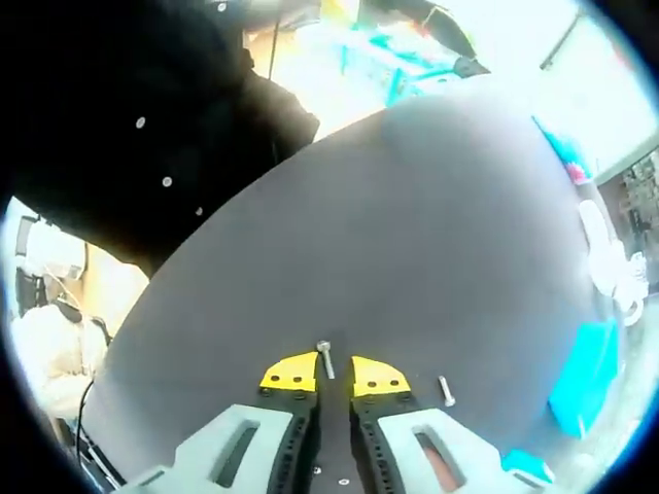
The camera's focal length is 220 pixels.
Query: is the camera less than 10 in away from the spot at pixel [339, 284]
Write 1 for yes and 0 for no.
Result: 1
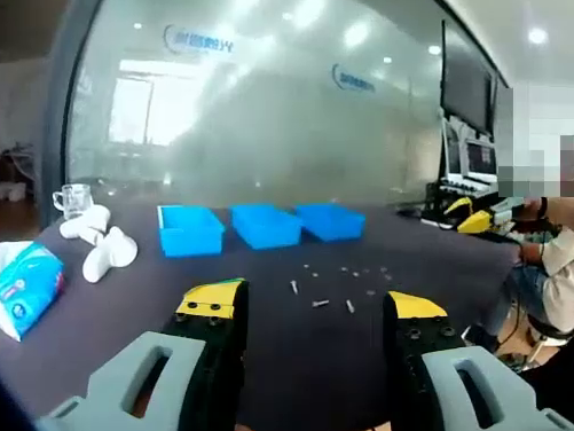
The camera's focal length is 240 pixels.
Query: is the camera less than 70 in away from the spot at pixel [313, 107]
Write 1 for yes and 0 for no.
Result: 1
